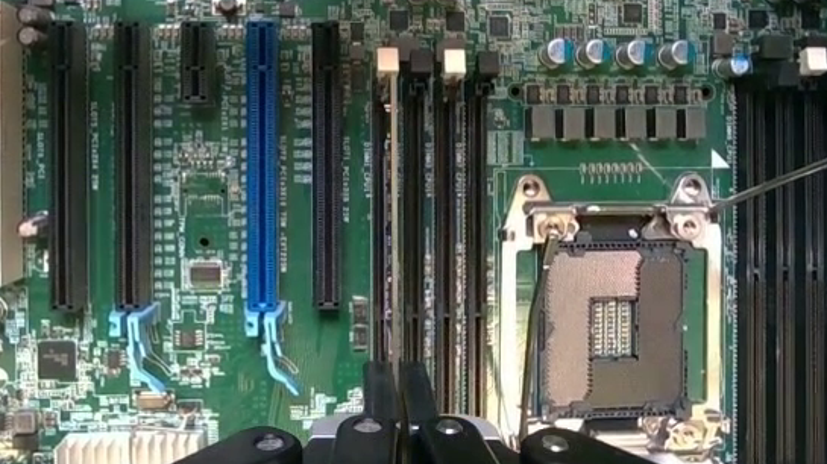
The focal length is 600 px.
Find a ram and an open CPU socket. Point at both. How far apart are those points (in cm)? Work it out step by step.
Ram: at (392, 226), depth ~ 19.0 cm
Open CPU socket: at (616, 317), depth ~ 19.9 cm
Difference in the image plane ~ 8.2 cm
Depth difference = 19.9 - 19.0 = 0.9 cm
Total distance = sqrt(difference in the image plane**2 + depth difference**2) = sqrt(8.2**2 + 0.9**2) = 8.2 cm
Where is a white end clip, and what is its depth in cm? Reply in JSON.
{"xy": [389, 64], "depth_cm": 17.8}
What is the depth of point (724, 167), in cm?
20.2
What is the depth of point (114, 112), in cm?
19.0
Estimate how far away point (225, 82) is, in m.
0.195
